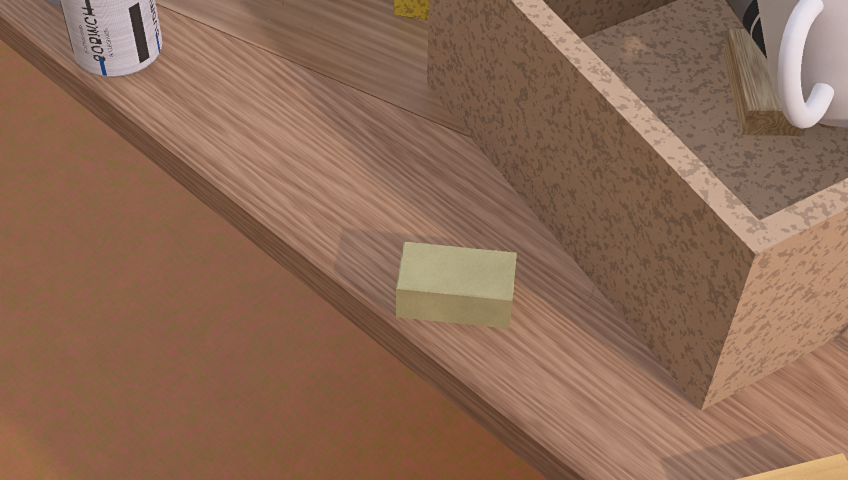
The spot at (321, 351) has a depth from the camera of 135.9 cm.
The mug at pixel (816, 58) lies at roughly 58.5 cm from the camera.
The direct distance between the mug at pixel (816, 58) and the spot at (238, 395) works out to 86.1 cm.
